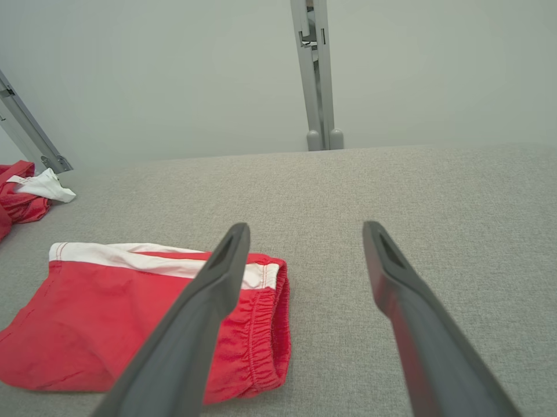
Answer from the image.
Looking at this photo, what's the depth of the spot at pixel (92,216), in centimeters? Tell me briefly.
About 47.0cm.

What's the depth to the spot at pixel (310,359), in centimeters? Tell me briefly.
24.5cm or so.

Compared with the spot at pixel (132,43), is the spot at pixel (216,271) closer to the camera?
Yes

